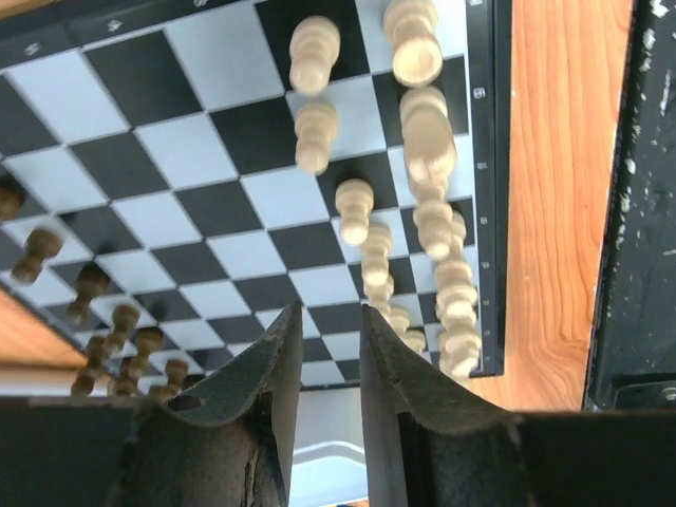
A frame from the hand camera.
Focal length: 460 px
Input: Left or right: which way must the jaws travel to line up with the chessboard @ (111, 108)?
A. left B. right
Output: A
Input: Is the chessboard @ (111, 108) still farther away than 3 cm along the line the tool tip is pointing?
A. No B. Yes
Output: B
